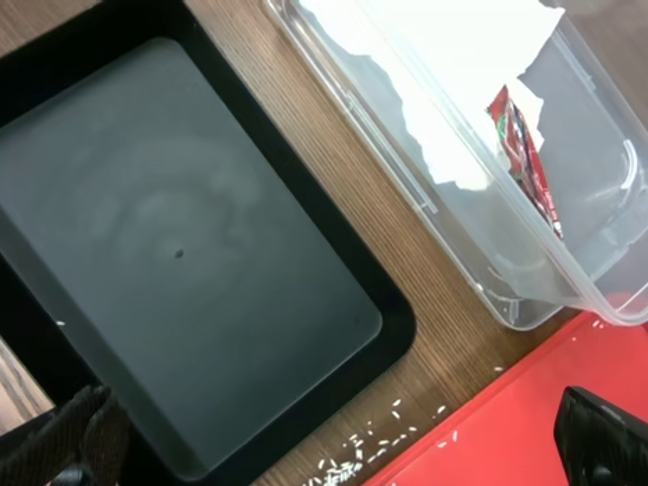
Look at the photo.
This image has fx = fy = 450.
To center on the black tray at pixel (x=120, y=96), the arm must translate left.
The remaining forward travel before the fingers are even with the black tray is 23.4 centimetres.
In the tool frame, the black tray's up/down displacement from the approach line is 3.4 centimetres up.
